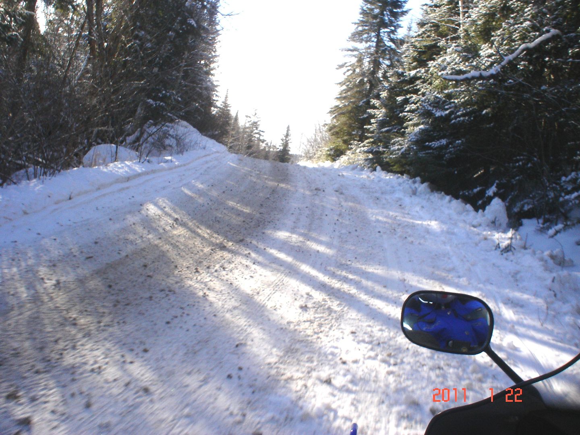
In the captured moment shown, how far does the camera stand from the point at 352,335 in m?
3.29

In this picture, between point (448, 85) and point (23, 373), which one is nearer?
point (23, 373)

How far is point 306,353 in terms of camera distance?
9.71 ft

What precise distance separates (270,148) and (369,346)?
170ft

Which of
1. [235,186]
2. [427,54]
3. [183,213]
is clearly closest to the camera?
[183,213]

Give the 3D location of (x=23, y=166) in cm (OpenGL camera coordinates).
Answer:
(-493, 94, -617)

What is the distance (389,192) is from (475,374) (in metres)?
7.16

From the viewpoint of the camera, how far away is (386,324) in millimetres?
3508

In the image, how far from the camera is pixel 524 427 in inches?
46.1

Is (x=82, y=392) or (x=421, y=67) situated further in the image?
(x=421, y=67)

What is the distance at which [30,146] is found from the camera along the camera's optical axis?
6.22 metres

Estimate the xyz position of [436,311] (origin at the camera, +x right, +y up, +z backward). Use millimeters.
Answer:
(819, -528, -1871)

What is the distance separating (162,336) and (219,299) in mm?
860

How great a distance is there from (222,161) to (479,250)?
9232 millimetres

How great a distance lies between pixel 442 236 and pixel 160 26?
13743 mm

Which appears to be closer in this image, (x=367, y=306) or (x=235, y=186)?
(x=367, y=306)

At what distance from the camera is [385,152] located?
1293cm

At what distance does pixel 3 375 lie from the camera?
218cm

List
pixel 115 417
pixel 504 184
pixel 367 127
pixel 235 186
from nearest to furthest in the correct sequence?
pixel 115 417 < pixel 504 184 < pixel 235 186 < pixel 367 127

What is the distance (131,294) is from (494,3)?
8.90 meters

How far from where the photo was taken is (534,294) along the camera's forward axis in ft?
13.4

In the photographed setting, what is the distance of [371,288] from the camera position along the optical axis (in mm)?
4277

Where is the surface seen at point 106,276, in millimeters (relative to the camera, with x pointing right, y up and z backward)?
(-2055, -665, -3734)
